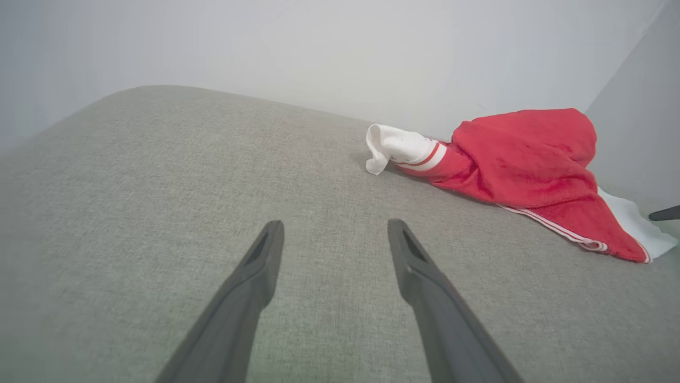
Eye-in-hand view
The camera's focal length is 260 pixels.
distance camera to point column 283, row 368 ... 145 millimetres.
sensor-to-point column 372, row 367 distance ... 153 millimetres.
viewer distance to point column 337, row 361 ... 152 millimetres.
point column 313, row 326 / point column 499, row 248 distance ... 182 millimetres.
point column 313, row 326 depth value ... 163 millimetres.
depth difference (point column 468, row 238 farther than point column 295, row 298) ... 67 millimetres.
camera range to point column 499, row 248 ... 238 millimetres.
